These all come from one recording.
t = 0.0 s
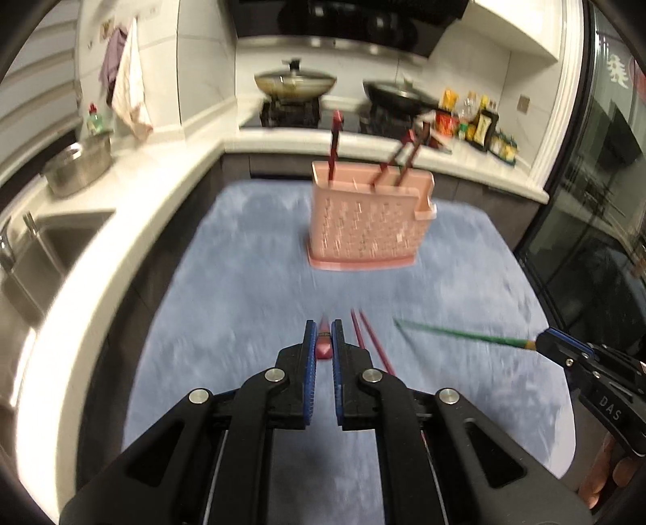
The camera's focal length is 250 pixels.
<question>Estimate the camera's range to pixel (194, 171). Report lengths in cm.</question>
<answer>49.2</answer>
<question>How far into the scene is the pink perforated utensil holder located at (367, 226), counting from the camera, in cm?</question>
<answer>33.8</answer>
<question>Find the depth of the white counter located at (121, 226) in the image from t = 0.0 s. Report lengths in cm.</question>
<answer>32.7</answer>
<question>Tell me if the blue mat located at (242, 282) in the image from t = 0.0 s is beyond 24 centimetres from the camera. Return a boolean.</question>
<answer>True</answer>
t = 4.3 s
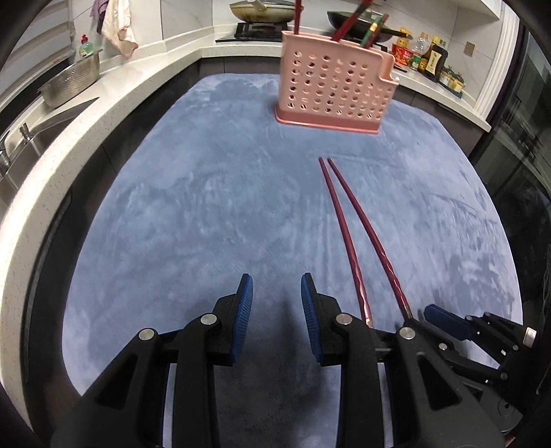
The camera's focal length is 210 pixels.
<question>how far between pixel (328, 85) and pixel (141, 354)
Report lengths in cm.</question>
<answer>33.3</answer>
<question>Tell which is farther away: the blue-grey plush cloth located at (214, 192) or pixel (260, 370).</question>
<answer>blue-grey plush cloth located at (214, 192)</answer>
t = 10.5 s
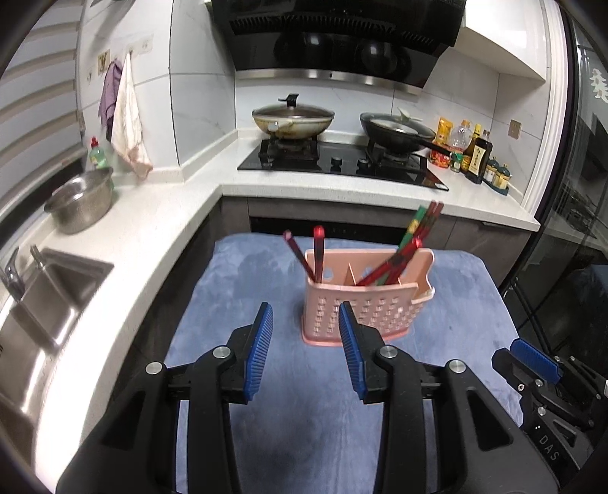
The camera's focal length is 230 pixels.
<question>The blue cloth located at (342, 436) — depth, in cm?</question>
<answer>23.3</answer>
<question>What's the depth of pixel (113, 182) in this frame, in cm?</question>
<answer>64.5</answer>
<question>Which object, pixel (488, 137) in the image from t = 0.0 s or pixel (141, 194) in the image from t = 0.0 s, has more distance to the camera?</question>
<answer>pixel (488, 137) in the image from t = 0.0 s</answer>
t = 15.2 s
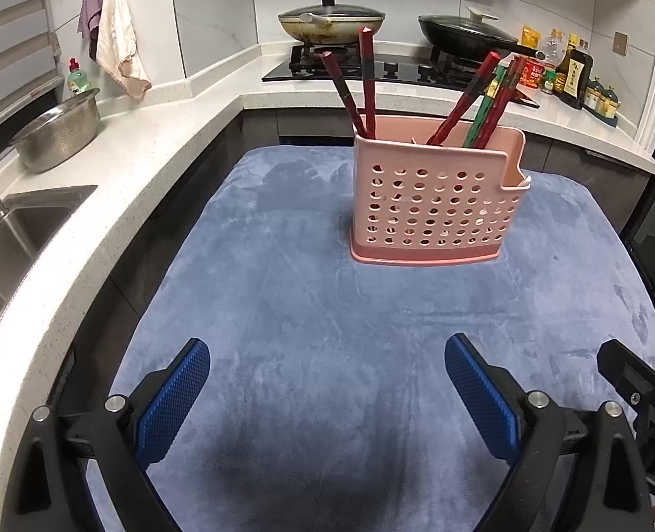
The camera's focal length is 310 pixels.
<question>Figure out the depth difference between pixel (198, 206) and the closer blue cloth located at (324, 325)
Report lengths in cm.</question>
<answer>23.5</answer>
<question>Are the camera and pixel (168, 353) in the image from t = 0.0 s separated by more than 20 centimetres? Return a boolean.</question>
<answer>True</answer>
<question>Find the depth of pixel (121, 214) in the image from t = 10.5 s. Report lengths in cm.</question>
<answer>50.7</answer>
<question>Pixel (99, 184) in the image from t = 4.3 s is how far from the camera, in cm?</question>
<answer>26.4</answer>
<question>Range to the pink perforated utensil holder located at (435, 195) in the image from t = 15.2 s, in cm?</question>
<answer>26.1</answer>
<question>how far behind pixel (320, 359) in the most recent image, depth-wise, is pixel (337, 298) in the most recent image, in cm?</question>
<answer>4.2</answer>
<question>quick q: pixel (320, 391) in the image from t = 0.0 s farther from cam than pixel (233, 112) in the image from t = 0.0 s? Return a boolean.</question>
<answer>False</answer>
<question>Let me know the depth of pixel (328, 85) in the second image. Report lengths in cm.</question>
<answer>24.7</answer>
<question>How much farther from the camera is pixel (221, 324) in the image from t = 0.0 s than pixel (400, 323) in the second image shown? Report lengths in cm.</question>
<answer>14.4</answer>
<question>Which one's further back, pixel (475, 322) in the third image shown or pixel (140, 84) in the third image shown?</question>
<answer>pixel (140, 84) in the third image shown</answer>
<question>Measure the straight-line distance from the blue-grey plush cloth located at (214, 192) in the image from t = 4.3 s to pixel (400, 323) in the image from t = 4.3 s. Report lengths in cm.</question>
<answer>23.5</answer>
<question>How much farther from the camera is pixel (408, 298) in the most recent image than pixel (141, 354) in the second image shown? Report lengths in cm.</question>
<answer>24.9</answer>
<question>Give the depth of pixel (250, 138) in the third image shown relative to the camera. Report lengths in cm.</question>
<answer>110.0</answer>
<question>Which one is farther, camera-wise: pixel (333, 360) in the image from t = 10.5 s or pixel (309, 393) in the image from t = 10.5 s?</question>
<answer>pixel (333, 360) in the image from t = 10.5 s</answer>
